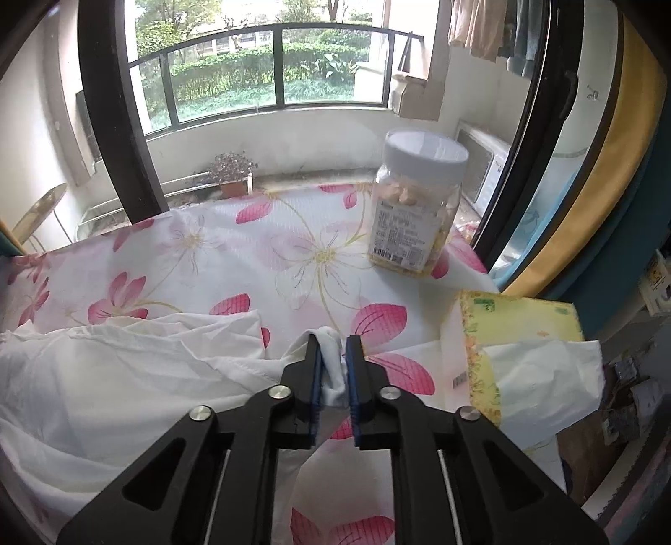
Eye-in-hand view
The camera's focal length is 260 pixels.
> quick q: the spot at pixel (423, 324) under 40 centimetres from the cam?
Yes.
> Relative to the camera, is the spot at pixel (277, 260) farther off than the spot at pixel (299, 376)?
Yes.
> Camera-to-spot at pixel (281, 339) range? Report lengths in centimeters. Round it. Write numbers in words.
Nineteen centimetres.
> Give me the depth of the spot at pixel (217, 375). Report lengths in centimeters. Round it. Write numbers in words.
Thirteen centimetres.
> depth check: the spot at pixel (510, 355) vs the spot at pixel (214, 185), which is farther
The spot at pixel (214, 185).
